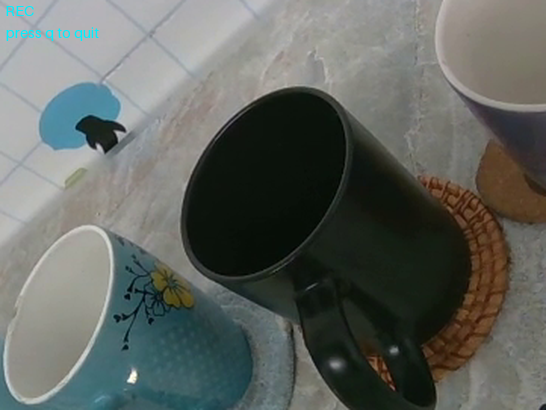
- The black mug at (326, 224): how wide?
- The black mug at (326, 224): about 2.8 inches.
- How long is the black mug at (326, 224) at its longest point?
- close to 4.8 inches
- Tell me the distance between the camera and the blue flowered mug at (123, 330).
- That's 9.4 inches.
